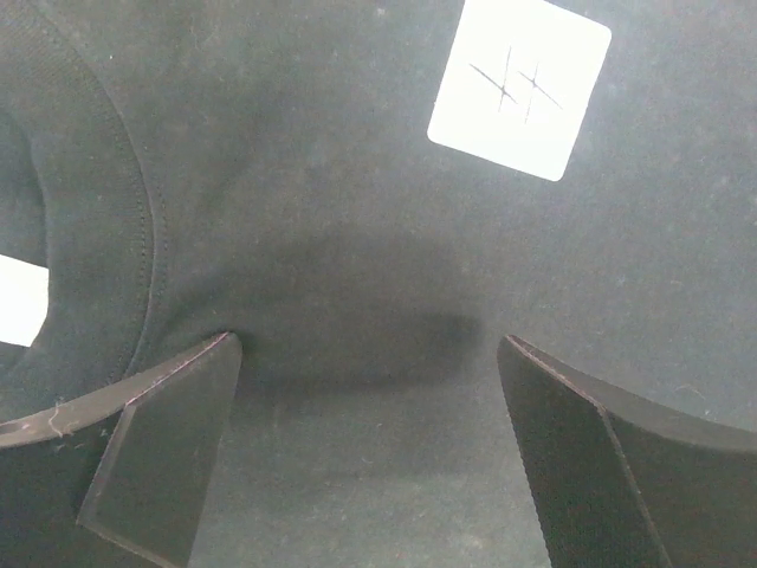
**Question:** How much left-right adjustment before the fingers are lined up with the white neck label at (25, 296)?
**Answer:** left by 100 millimetres

